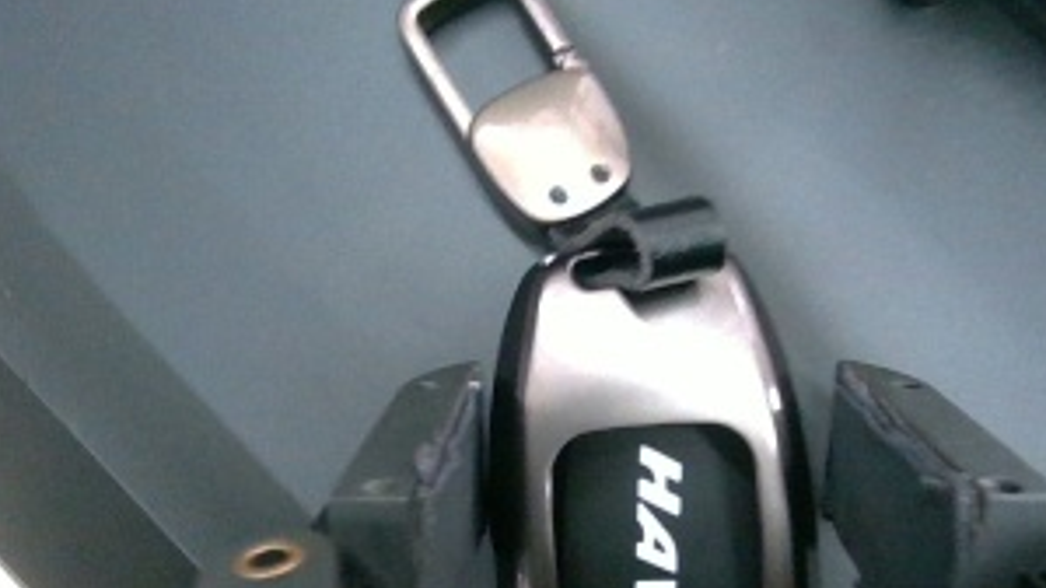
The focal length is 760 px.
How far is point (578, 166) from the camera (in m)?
0.109
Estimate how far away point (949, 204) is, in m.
0.116
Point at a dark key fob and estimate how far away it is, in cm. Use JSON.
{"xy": [652, 523], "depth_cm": 8.5}
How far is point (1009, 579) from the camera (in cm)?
6.8
